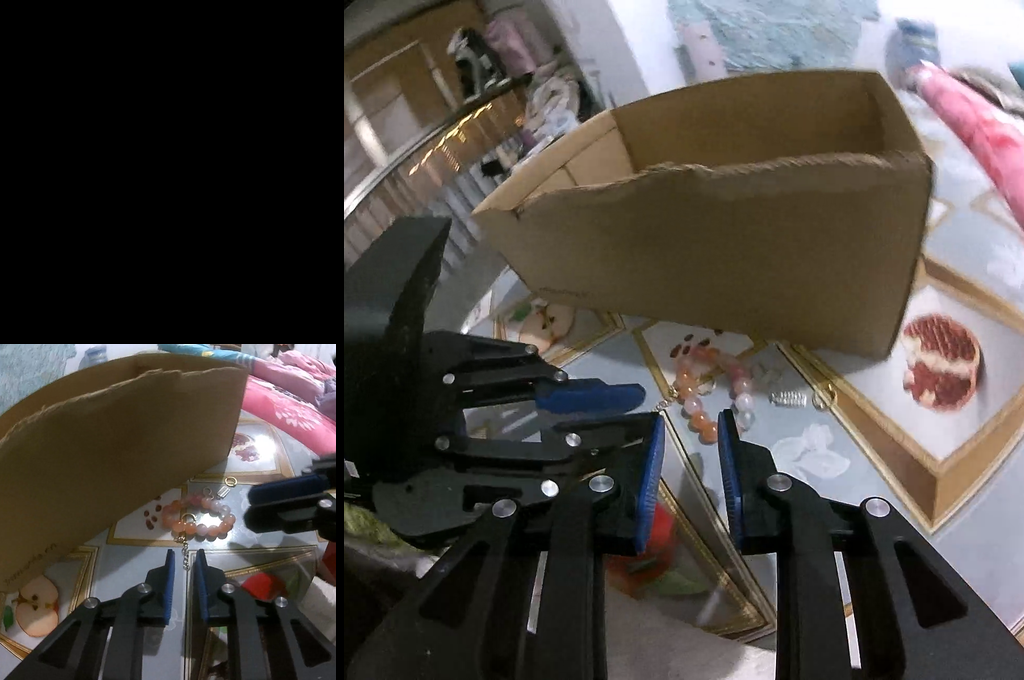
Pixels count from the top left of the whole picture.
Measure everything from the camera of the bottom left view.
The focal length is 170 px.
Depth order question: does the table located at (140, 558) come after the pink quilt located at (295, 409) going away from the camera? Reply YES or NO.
NO.
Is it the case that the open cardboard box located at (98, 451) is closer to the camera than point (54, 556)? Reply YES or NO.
YES.
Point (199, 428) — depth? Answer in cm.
12.8 cm.
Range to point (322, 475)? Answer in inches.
3.1 in.
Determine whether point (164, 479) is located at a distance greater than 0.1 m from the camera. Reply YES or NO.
YES.
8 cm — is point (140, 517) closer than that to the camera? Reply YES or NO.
NO.
